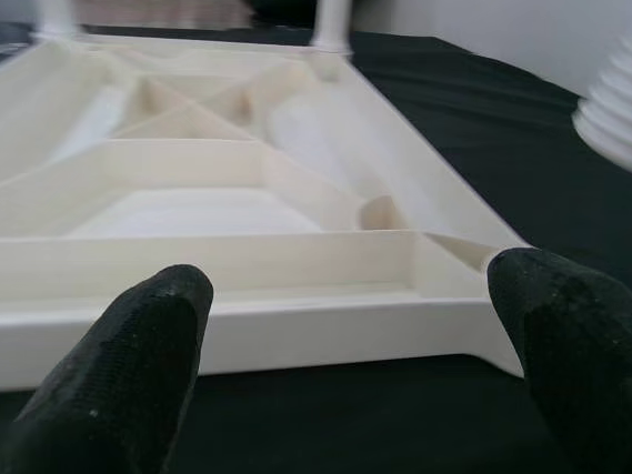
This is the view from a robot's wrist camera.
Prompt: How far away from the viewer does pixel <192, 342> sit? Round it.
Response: 9 cm.

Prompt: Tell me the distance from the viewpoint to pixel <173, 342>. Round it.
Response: 8 cm.

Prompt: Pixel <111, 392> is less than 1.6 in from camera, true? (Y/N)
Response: N.

